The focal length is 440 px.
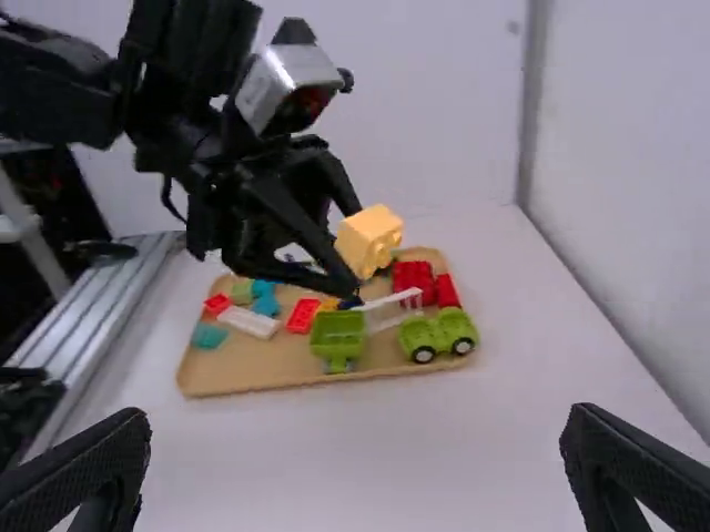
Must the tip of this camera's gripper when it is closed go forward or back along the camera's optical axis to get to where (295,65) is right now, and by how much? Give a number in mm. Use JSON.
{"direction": "forward", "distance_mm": 116}

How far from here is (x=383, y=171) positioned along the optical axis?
2.602 ft

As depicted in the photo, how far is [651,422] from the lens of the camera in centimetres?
42.9

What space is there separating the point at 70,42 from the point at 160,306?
0.497 m

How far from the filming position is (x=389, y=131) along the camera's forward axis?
2.468 ft

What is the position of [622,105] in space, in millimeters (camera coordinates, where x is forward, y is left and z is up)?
(507, -314, 195)

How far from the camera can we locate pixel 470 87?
2.352ft

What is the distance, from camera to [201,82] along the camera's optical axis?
0.271 meters

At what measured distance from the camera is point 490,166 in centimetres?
79.5

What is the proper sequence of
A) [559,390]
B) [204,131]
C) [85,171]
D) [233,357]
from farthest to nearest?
[85,171]
[233,357]
[559,390]
[204,131]

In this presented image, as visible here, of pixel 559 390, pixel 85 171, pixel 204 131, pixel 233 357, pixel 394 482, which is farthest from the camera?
pixel 85 171

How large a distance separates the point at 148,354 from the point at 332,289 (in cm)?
47.0

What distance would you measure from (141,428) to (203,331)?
0.541 metres

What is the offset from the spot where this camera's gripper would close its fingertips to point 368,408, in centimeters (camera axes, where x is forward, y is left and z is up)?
(39.3, -1.3, -11.9)

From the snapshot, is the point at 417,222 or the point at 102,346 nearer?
the point at 102,346

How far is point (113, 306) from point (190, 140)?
19.25 inches

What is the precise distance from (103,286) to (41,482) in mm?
742

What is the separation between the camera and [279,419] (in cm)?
49.0

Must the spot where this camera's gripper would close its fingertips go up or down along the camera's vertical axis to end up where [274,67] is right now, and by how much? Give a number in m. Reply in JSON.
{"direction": "up", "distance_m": 0.134}

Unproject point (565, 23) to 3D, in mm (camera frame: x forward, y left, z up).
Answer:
(612, -297, 352)

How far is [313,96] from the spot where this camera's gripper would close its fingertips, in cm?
18.3

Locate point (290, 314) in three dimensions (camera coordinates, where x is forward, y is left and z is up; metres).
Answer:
(0.642, 0.098, -0.063)

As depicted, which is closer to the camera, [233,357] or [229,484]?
[229,484]

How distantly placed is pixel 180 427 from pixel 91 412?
13.0 centimetres

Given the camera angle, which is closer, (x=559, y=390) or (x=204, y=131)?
(x=204, y=131)

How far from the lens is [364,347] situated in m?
0.563

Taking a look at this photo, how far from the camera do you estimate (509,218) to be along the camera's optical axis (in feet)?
2.602
